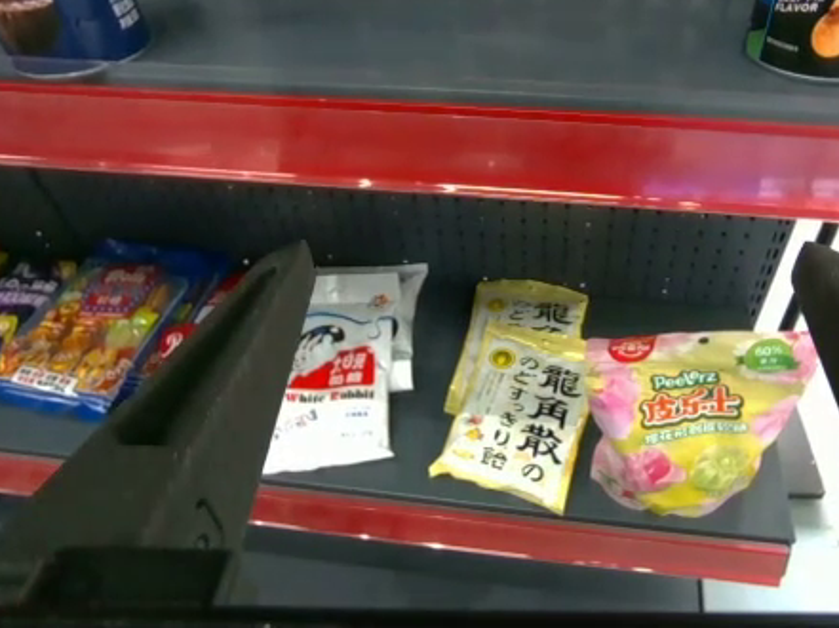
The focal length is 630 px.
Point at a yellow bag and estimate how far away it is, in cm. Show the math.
Pixel: (510, 450)
Edge pixels: (467, 397), (580, 430)
Size in the image = √((580 - 467)² + (430 - 397)²) = 118 px
Actual size ≈ 11.8 cm
Distance = focal length · actual size / size in the image = 630 · 11.8 / 118 = 63.0 cm
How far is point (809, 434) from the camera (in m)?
1.248
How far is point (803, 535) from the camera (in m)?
1.125
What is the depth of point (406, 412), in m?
0.655
